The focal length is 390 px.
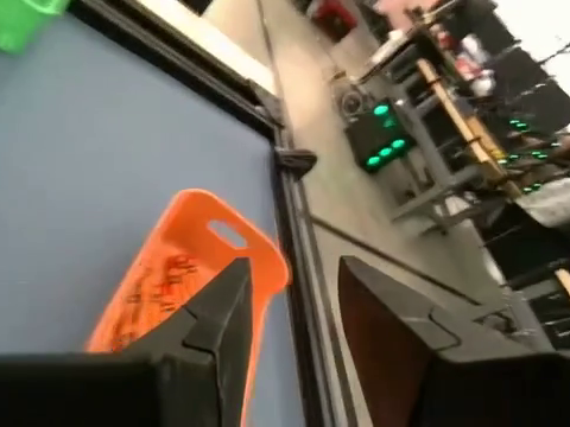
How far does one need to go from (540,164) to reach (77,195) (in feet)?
11.770

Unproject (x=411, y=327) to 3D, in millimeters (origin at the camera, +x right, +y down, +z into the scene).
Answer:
(21, 19, 67)

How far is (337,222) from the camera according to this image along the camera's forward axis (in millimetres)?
2546

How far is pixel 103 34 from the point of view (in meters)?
0.383

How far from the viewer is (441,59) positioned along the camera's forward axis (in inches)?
142.40

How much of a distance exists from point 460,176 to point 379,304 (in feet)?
10.736

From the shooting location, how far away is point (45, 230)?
23.0cm

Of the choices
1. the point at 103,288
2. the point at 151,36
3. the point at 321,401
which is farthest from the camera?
the point at 151,36

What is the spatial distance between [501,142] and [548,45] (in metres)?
1.088

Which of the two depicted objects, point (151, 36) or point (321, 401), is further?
point (151, 36)

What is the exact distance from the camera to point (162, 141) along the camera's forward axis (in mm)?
360

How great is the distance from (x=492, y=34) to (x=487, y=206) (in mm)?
1620

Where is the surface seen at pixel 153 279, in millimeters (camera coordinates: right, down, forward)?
(-92, 46, 263)

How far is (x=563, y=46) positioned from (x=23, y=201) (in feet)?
14.116

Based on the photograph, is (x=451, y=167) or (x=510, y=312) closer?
(x=510, y=312)

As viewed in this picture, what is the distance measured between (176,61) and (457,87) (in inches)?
144.09

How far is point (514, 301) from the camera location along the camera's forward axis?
2674 mm

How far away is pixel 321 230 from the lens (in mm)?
2322

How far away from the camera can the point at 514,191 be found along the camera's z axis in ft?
10.247

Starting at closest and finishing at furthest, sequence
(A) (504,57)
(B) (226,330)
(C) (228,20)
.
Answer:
1. (B) (226,330)
2. (C) (228,20)
3. (A) (504,57)

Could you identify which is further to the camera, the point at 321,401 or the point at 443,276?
the point at 443,276

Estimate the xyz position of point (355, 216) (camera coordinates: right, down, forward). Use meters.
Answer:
(0.495, 0.021, 2.806)

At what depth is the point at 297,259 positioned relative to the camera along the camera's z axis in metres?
0.393
